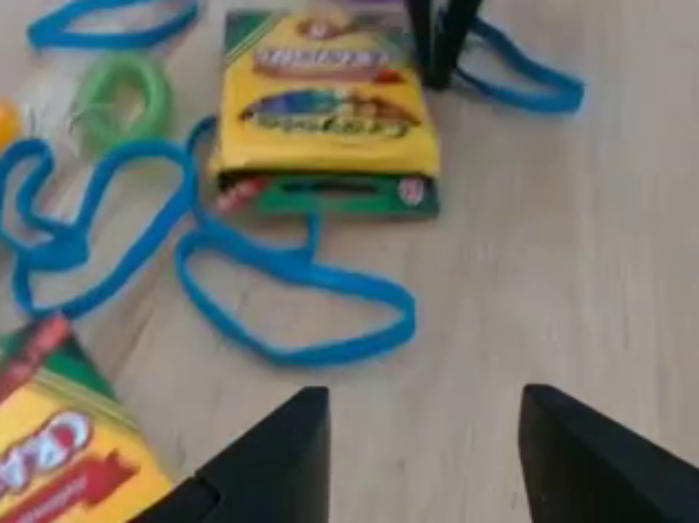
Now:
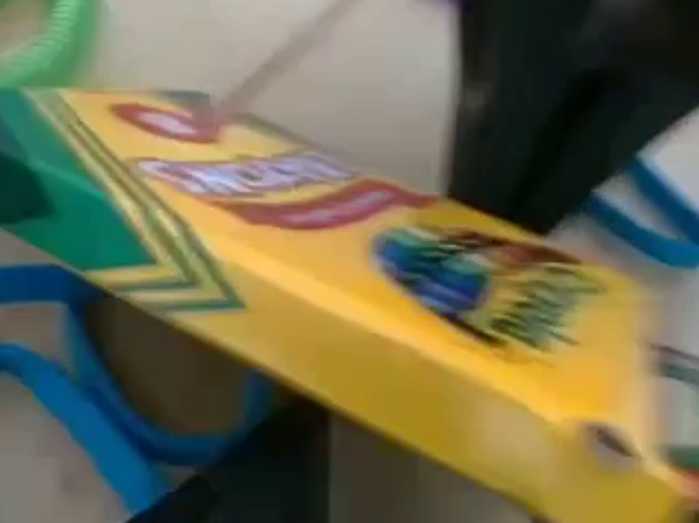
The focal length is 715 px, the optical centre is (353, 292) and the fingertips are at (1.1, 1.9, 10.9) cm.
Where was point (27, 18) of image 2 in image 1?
[130, 99]
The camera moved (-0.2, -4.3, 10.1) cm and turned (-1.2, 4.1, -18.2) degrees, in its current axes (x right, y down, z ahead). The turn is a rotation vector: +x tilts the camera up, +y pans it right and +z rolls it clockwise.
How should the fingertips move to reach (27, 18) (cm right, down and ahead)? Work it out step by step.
In image 1: (130, 99)
Lens distortion: small
Without the rotation = (130, 99) rotated by (1.2, -4.1, 18.2) degrees = (148, 9)
Disparity in x = 148 − 27 = 121 px
Pixels from centre = 148 − 353 = -205 px
Depth = (focal length × move right − pixels from centre × move ahead) / disparity = (715 × (-0.2) − (-205) × 10.1) / 121 = (-143 − (-2070.5)) / 121 = 1927.5 / 121 = 15.9 cm
Right of the camera = (x − centre x) × depth / focal length = (27 − 353) × 15.9 / 715 = -7.2 cm
Down from the camera = (y − centre y) × depth / focal length = (18 − 292) × 15.9 / 715 = -6.1 cm
Offset = (right, down, depth) − fingertips = (-7.2, -6.1, 15.9) − (1.1, 1.9, 10.9) = (-8.3, -8.0, 5.0) cm
Between the fingers? no
